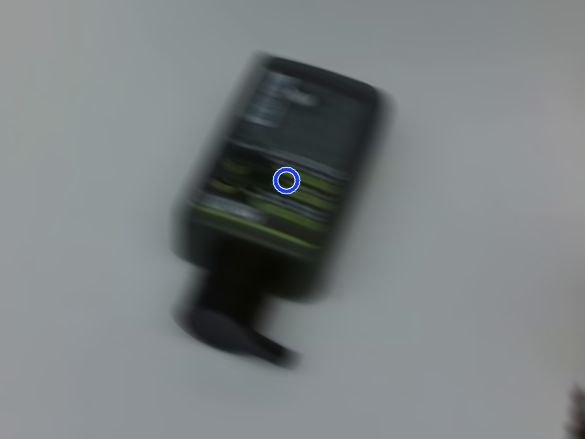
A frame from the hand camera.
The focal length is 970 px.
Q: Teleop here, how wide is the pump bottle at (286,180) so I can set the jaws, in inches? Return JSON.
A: {"estimate_in": 2.5}
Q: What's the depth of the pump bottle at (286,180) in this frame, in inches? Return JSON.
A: {"estimate_in": 16.3}
